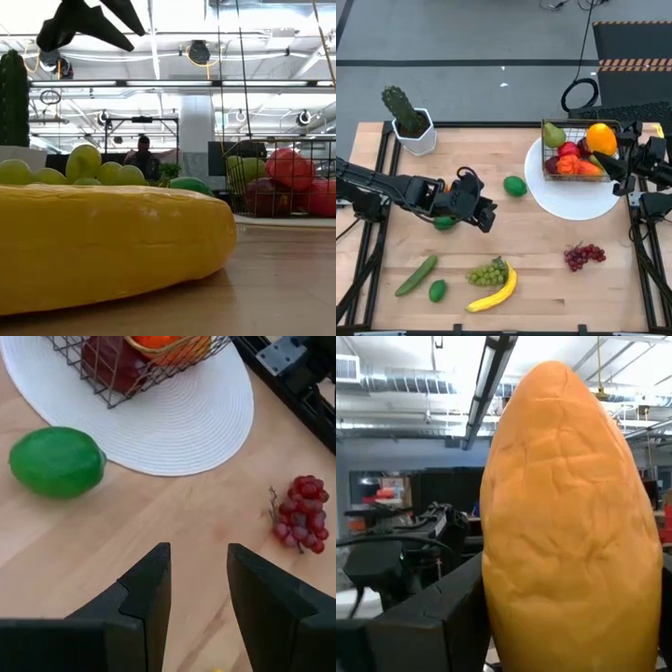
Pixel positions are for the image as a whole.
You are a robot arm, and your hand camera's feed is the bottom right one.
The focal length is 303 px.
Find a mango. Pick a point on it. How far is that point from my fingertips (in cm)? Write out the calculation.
Where the fingertips would meet: pixel (566, 557), depth ≈ 10.9 cm
Mango: pixel (569, 523), depth ≈ 7.2 cm
Ahead = object depth − fingertip depth = 7.2 − 10.9 = -3.7 cm
Right of the fingertips ≈ -0.3 cm
Down from the fingertips ≈ -1.4 cm
Total distance = √(ahead² + right² + down²) = √((-3.7)² + (-0.3)² + (-1.4)²) = 4.0 cm
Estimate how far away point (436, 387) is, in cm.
371.5
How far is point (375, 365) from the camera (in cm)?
354.3
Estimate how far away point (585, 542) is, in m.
0.071
